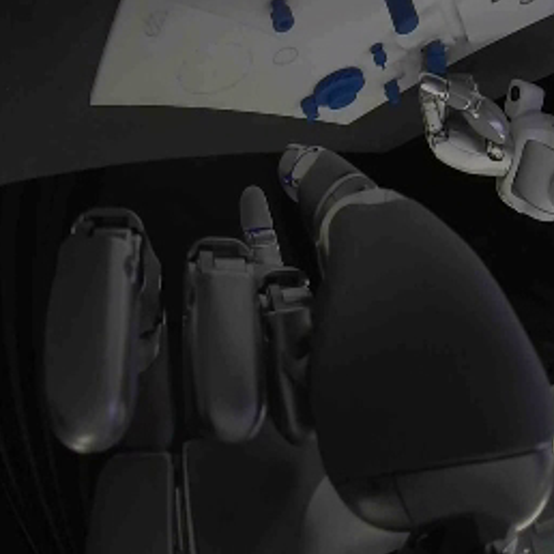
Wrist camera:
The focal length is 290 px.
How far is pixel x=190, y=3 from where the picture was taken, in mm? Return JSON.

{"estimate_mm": 124}

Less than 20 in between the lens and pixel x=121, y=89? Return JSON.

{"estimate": true}

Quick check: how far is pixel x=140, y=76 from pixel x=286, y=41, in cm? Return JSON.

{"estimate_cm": 11.8}

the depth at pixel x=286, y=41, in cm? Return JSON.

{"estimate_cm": 20.3}

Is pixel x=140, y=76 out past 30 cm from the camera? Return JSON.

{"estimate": false}

